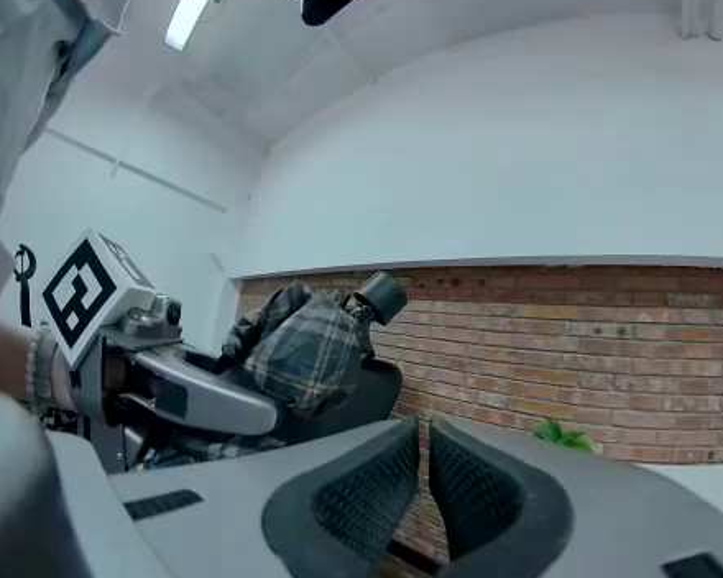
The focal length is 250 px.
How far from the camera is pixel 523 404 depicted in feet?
2.38

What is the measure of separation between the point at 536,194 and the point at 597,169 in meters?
0.26

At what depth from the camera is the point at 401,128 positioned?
4.524ft

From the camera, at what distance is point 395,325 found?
1.23m

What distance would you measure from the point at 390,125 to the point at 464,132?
1.993 feet

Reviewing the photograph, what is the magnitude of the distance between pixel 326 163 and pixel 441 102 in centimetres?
98.9

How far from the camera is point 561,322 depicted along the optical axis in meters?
0.70

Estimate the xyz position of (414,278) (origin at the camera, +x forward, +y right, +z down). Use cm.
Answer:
(120.9, 26.3, -5.4)

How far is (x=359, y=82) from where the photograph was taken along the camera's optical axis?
6.471ft

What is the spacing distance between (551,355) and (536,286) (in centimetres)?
27.3

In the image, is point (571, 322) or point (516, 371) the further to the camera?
point (516, 371)

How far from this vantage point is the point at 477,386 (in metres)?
0.87

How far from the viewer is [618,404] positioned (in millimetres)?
492

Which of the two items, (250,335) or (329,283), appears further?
(329,283)

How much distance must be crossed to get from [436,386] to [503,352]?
33.2 cm

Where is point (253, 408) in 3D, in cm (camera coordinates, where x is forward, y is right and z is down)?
(15.5, -7.4, 7.7)

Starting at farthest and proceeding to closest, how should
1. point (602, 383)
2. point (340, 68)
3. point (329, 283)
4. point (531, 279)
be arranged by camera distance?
point (340, 68), point (329, 283), point (531, 279), point (602, 383)

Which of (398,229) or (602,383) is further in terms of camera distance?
(398,229)

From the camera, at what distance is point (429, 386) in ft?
3.33

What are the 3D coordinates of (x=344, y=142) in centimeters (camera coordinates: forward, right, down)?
(179.9, -17.1, -113.6)

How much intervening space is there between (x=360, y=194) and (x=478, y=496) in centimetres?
153.5

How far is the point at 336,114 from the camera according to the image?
2.09m

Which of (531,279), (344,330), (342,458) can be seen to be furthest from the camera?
(531,279)
